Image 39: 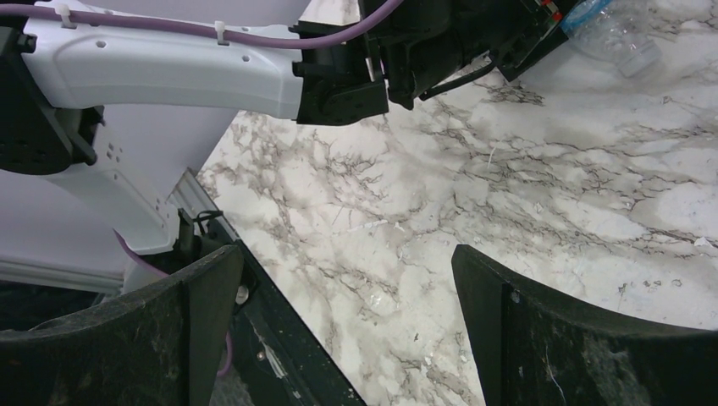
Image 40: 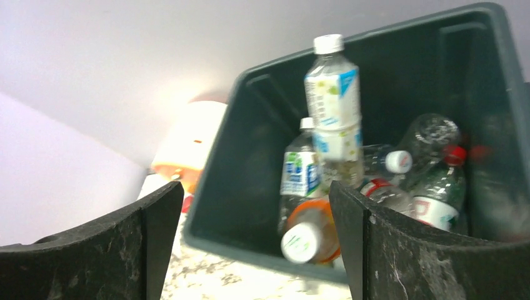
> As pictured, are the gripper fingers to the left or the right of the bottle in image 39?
Left.
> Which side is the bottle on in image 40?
Right.
